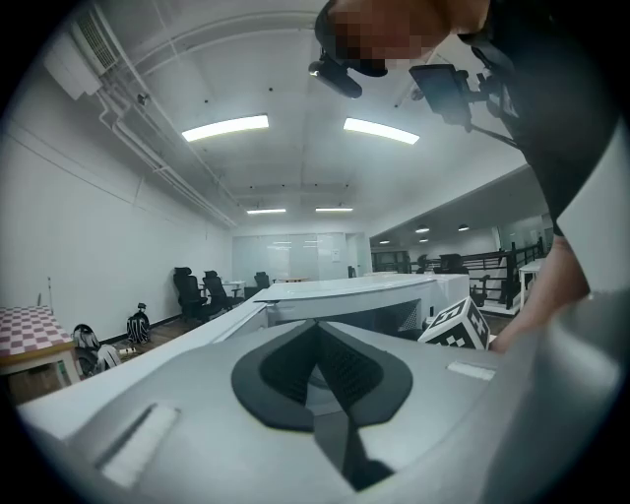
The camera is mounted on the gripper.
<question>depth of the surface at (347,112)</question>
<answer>Around 2.169 meters</answer>
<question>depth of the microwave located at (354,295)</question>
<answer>Around 0.246 meters</answer>
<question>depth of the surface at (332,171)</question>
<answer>Around 4.217 meters</answer>
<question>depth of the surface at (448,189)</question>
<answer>Around 2.373 meters</answer>
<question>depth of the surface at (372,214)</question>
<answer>Around 5.948 meters</answer>
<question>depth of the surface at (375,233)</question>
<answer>Around 5.744 meters</answer>
